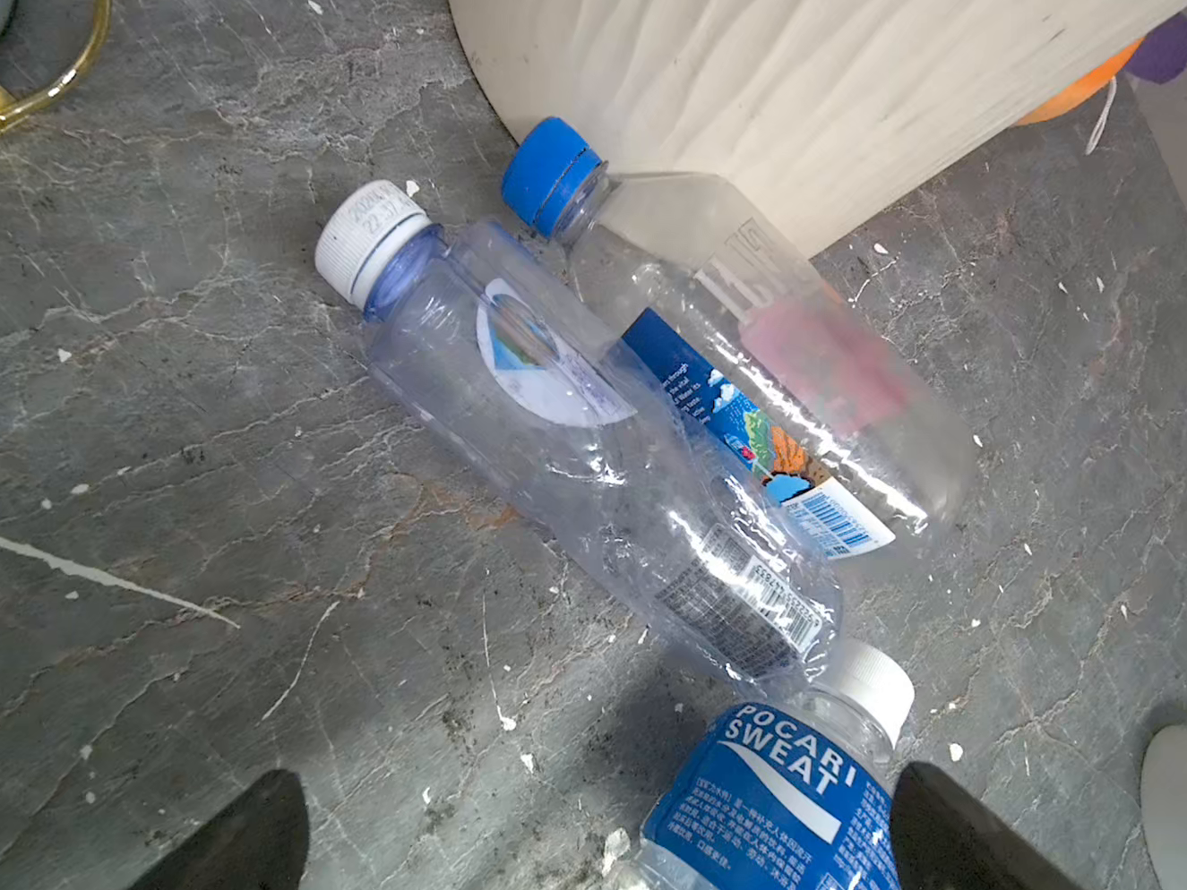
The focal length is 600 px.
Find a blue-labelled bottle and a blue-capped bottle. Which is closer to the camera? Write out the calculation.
Blue-labelled bottle: pixel (557, 417), depth ≈ 15.8 cm
Blue-capped bottle: pixel (795, 384), depth ≈ 18.4 cm
Compare the depths: 15.8 < 18.4
Answer: blue-labelled bottle
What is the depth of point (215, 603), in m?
0.161
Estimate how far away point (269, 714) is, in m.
0.160
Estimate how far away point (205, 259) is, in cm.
17.9
